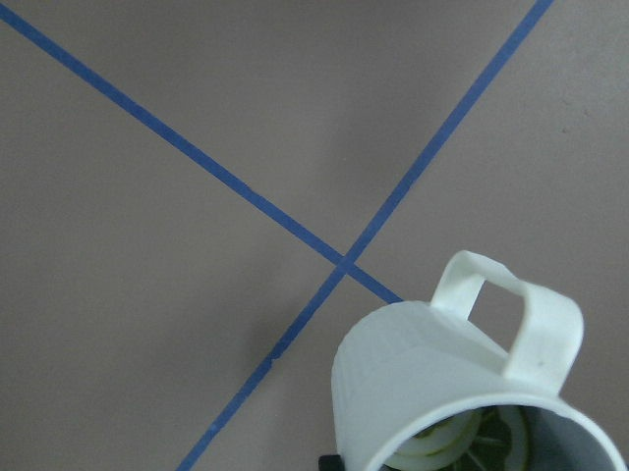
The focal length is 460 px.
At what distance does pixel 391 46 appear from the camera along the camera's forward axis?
346 mm

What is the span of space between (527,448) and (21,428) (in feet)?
1.369

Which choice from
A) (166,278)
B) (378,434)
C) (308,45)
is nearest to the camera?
(378,434)

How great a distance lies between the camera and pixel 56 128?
36.0 centimetres

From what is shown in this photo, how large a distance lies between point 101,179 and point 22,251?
0.303 ft

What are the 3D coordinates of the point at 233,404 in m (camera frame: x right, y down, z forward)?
(-0.070, 0.143, 0.393)

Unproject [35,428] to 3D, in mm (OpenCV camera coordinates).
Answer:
(-245, 167, 399)

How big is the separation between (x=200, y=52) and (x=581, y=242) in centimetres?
33.5

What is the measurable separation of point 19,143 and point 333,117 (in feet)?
0.822

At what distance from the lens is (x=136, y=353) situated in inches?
15.26

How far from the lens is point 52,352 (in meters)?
0.389

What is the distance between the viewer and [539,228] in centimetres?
36.5

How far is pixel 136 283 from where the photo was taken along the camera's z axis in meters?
0.378

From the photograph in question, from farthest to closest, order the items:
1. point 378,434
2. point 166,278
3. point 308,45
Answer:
point 166,278
point 308,45
point 378,434

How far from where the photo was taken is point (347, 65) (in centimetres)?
34.9

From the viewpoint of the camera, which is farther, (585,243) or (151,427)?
(151,427)

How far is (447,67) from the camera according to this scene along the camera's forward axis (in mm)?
347

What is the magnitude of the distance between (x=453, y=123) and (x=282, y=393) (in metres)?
0.263

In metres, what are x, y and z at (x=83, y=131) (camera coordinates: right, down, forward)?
(-0.183, -0.084, 0.360)

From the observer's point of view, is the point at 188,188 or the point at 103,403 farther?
the point at 103,403

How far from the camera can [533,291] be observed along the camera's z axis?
0.156 metres

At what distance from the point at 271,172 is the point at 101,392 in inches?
9.45

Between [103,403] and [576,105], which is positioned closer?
[576,105]
